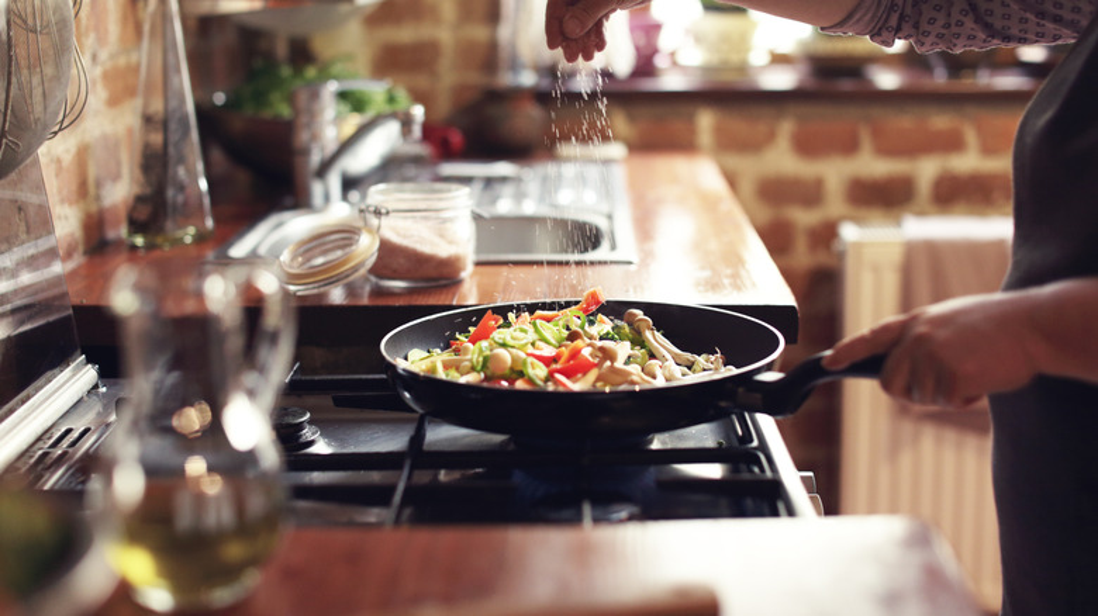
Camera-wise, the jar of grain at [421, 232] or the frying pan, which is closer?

the frying pan

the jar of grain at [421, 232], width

0.101 m

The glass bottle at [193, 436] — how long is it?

0.184 m

